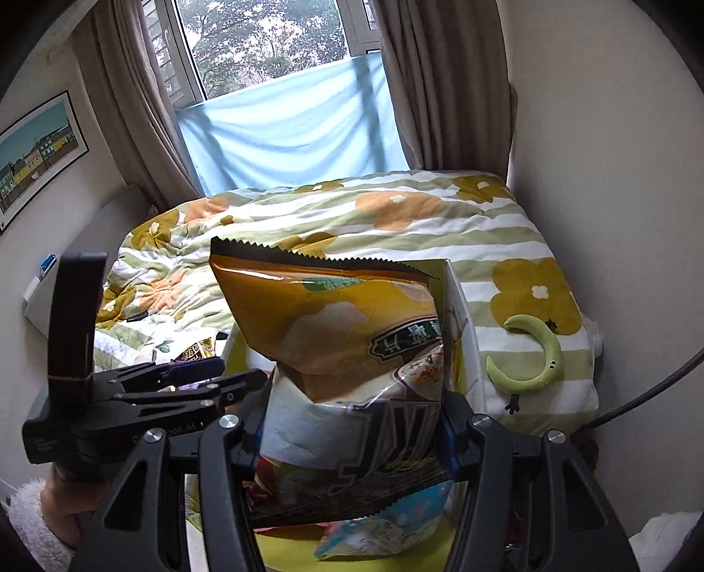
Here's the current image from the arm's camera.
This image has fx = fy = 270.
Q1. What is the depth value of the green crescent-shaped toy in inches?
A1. 17.3

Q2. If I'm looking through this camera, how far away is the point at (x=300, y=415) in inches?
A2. 2.7

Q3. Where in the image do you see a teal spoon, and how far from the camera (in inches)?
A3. No teal spoon in view

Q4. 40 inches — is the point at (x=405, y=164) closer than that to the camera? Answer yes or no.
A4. No

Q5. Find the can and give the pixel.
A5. No can visible

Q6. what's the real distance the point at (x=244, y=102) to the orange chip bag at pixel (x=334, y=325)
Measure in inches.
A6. 61.8

